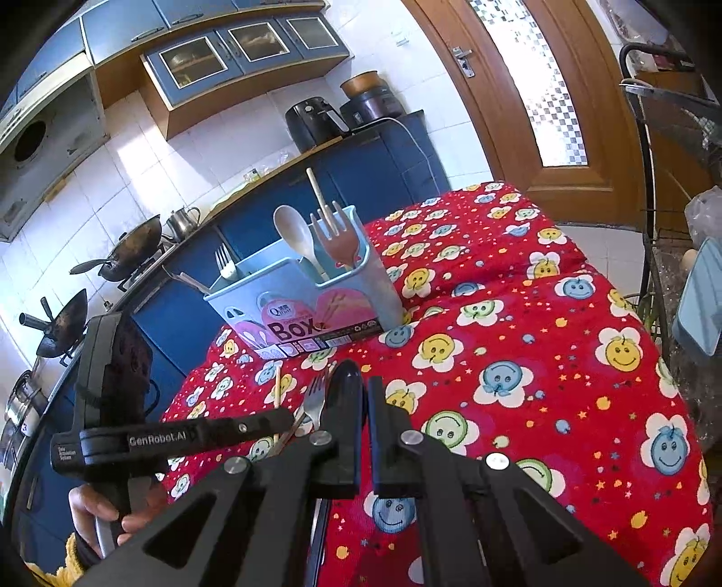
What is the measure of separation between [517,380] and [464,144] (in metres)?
1.512

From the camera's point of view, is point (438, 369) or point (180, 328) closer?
point (438, 369)

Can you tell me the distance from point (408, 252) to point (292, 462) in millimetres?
323

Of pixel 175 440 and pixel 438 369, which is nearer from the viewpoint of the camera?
pixel 175 440

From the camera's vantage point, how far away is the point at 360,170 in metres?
1.049

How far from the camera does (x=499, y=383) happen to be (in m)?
0.158

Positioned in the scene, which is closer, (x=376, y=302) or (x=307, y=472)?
(x=307, y=472)

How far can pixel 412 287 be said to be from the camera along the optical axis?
0.297 m

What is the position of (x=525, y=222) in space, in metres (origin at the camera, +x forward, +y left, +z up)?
(0.283, -0.199, 0.111)

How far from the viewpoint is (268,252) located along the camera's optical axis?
0.291 meters

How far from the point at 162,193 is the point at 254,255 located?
3.757 feet

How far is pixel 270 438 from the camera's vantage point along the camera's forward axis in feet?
0.722

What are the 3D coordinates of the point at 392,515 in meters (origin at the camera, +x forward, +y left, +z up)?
(0.124, -0.017, -0.112)

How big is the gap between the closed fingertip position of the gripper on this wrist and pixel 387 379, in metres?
0.085

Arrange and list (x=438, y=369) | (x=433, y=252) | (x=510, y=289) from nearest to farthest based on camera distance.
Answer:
(x=438, y=369)
(x=510, y=289)
(x=433, y=252)

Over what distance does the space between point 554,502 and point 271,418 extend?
16.9cm

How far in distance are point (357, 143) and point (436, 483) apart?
1223mm

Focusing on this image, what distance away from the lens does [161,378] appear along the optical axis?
26.54 inches

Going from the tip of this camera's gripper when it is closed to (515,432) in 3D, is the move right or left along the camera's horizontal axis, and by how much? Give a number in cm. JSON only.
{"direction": "right", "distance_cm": 8.5}

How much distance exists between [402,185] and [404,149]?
208 mm

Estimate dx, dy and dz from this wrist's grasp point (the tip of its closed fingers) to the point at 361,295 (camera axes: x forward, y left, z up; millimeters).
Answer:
(112, 1, 52)

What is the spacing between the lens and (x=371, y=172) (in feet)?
3.581

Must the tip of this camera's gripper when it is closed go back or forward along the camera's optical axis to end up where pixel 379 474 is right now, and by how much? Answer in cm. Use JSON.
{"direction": "back", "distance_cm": 6.0}

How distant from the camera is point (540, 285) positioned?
20.2 cm

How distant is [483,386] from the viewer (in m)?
0.162

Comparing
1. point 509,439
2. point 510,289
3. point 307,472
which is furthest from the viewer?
point 510,289

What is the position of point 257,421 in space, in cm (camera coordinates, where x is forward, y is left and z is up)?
(16.3, 6.8, -7.0)
